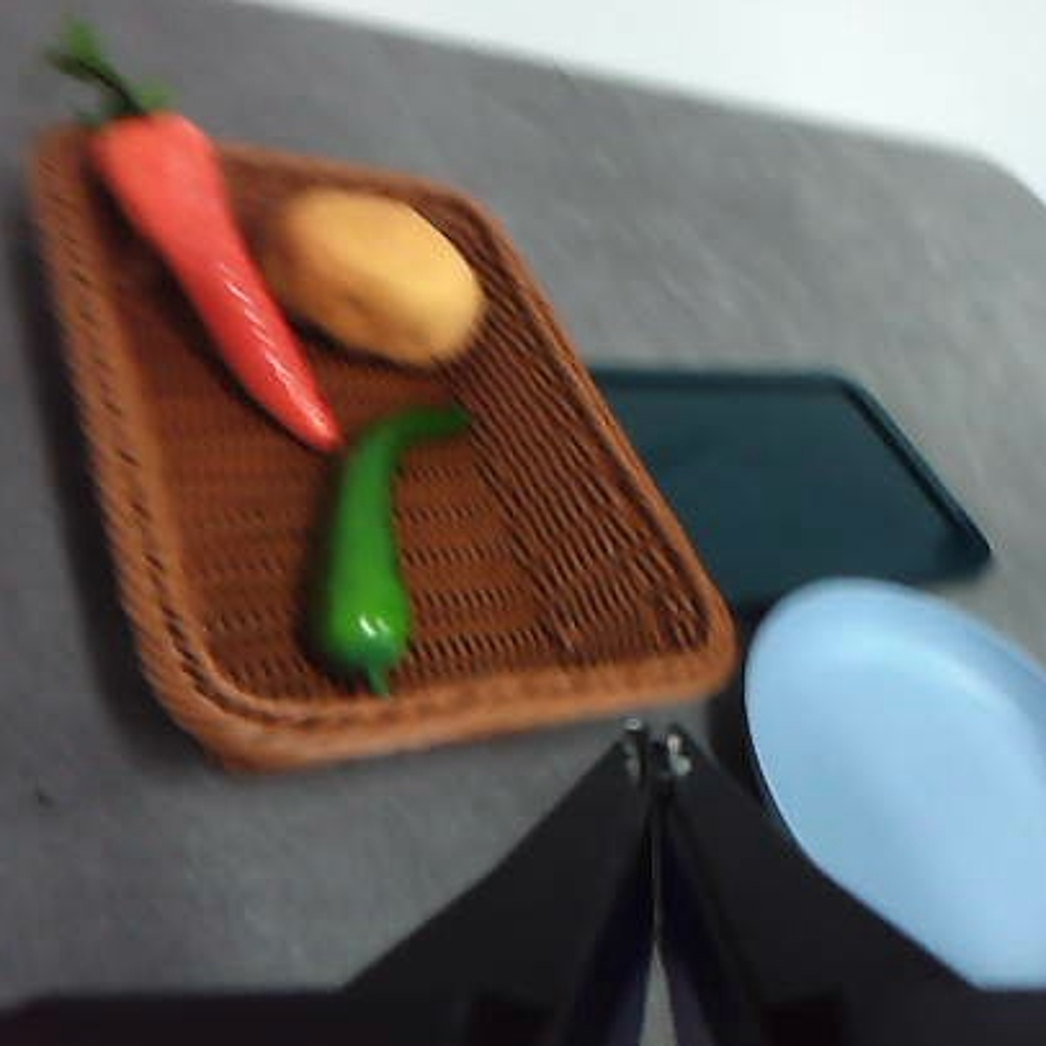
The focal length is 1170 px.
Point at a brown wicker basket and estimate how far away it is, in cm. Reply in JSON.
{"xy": [588, 591], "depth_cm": 44.5}
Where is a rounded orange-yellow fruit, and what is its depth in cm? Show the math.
Pixel: (382, 271)
Opposite edges: (271, 211), (475, 337)
Span in the image = √((475 − 271)² + (337 − 211)²) = 240 px
True span ≈ 9.5 cm
Depth = focal length × true span / span in the image = 1170 × 9.5 / 240 = 46.3 cm
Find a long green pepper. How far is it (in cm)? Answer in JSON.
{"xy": [367, 568], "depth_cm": 38.5}
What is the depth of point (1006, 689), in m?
0.560
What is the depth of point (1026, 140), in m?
1.172
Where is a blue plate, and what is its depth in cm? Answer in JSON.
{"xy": [946, 789], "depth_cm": 50.3}
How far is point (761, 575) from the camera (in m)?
0.544
